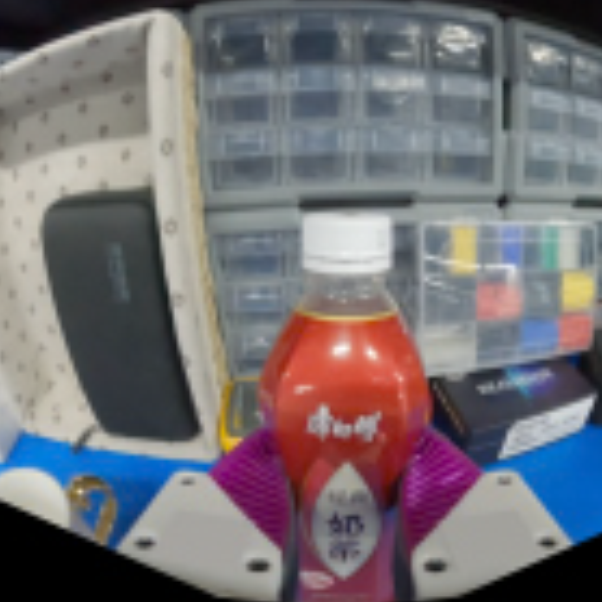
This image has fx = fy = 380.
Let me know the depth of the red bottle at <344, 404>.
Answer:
0.100 m.
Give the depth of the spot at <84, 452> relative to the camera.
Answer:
0.309 m.
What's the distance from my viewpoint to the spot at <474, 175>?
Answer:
0.304 m.
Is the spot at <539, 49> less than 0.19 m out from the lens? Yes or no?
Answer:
No.
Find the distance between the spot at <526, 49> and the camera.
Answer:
0.247 m.
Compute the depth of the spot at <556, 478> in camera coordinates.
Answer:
0.241 m.
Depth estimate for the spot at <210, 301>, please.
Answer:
0.323 m.
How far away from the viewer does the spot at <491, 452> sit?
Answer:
0.270 m.
